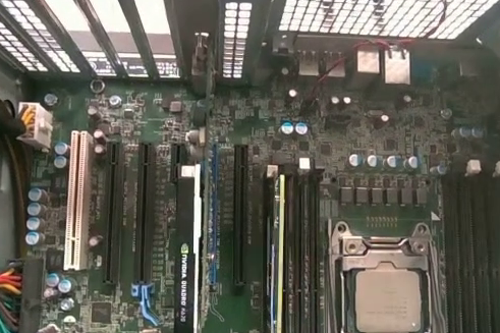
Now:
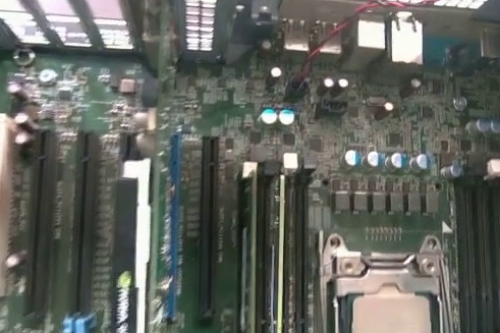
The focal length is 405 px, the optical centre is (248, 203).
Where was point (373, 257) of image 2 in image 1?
[372, 240]
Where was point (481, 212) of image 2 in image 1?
[464, 203]
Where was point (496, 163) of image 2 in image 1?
[474, 163]
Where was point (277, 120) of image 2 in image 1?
[294, 131]
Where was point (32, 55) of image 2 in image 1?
[103, 84]
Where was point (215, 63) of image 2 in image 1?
[244, 86]
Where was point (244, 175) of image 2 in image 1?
[268, 175]
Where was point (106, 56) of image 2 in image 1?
[159, 83]
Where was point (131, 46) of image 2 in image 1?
[178, 75]
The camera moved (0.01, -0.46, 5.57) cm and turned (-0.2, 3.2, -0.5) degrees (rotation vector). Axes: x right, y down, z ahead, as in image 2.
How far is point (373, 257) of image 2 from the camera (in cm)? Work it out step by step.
In image 1: (372, 240)
Lens distortion: small
Corrected for the turn = (372, 240) rotated by (0.2, -3.2, 0.5) degrees = (347, 239)
Disparity in x = 347 - 373 = -26 px
Pixels from centre = 347 - 248 = 99 px
Depth = (focal length × move right - pixels from centre × move ahead) / disparity = (405 × 0.01 - 99 × 5.57) / (-26) = (4.05 - 551.43) / (-26) = -547.38 / (-26) = 21.1 cm
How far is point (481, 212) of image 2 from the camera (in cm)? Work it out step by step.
In image 1: (464, 203)
Lens distortion: small
Corrected for the turn = (464, 203) rotated by (0.2, -3.2, 0.5) degrees = (436, 203)
Disparity in x = 436 - 481 = -45 px
Pixels from centre = 436 - 248 = 188 px
Depth = (focal length × move right - pixels from centre × move ahead) / disparity = (405 × 0.01 - 188 × 5.57) / (-45) = (4.05 - 1047.16) / (-45) = -1043.11 / (-45) = 23.2 cm
